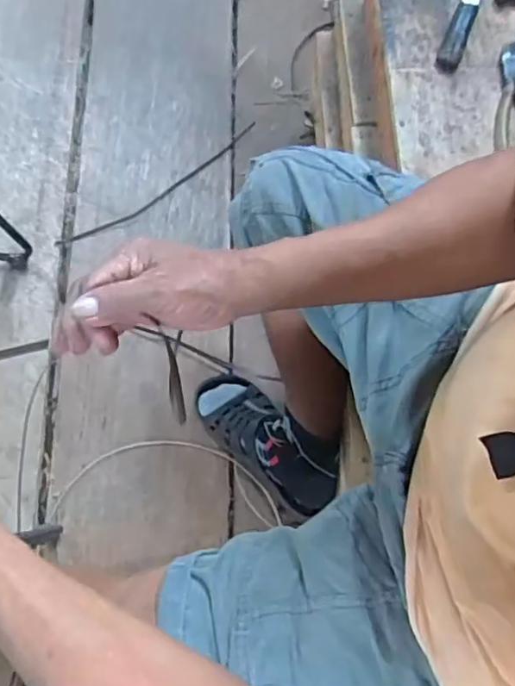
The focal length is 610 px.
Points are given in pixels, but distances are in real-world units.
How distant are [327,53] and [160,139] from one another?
0.31 m

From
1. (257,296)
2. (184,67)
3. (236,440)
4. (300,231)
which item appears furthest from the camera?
(184,67)

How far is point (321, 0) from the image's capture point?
120.3 cm

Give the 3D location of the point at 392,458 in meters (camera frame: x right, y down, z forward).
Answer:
(0.104, 0.090, 0.490)

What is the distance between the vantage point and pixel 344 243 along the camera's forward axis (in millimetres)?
406

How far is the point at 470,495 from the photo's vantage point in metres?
0.36

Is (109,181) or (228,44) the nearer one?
(109,181)

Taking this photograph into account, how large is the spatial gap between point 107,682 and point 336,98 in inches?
30.49

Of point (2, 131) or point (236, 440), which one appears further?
point (2, 131)

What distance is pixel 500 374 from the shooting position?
378 mm

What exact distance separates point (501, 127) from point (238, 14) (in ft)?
2.09

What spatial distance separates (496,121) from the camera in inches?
28.40

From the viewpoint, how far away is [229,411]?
0.87 m

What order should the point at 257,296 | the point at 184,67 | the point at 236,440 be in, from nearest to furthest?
the point at 257,296, the point at 236,440, the point at 184,67

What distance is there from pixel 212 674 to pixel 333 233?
27.4 cm

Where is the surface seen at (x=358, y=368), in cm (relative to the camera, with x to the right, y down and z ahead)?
(9.2, 2.3, 57.7)

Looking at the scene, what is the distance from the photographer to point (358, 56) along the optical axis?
0.82 m

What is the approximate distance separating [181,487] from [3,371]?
321mm

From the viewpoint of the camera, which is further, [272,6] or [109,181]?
[272,6]

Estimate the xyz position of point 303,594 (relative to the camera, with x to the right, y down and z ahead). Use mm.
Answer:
(35, 199, 498)

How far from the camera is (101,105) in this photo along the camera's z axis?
1018 millimetres

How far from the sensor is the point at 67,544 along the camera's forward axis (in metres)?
0.84

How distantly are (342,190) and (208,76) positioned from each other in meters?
0.63
